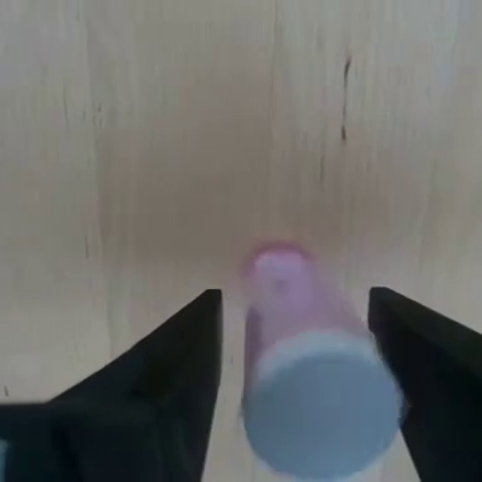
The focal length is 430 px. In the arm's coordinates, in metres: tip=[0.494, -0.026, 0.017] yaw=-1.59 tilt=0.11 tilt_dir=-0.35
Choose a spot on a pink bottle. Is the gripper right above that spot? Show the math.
Pink bottle: pixel (301, 355)
Where the gripper would land: (298, 311)
Offset right in the picture ≈ -0.004 m
Offset up in the picture ≈ 0.009 m (measured in the arm's xy plane; from this camera angle, the point appears below the landing spot)
Picture right, in the arm's axes = (cos(yaw), sin(yaw)) = (cos(-1.59), sin(-1.59)) = (-0.019, -1.000)
Picture up, in the arm's axes = (-sin(yaw), cos(yaw)) = (1.000, -0.019)
Move = offset right · picture right + offset up · picture up = -0.004 · (-0.019, -1.000) + 0.009 · (1.000, -0.019) = (0.009, 0.004) m
New position = tip + move = (0.494, -0.026) + (0.009, 0.004) = (0.503, -0.022) m
Distance to move = √(0.009² + 0.004²) = 0.010 m
Lined up (within 0.02 m)? 0.010 < 0.02, so yes
